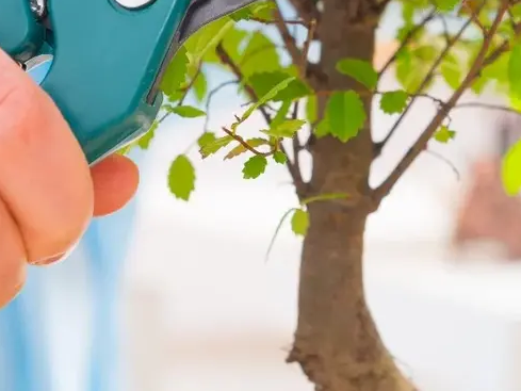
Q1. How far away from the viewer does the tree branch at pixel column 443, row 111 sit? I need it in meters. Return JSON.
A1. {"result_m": 0.361}

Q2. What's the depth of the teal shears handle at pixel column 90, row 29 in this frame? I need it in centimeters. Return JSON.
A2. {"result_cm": 31.4}

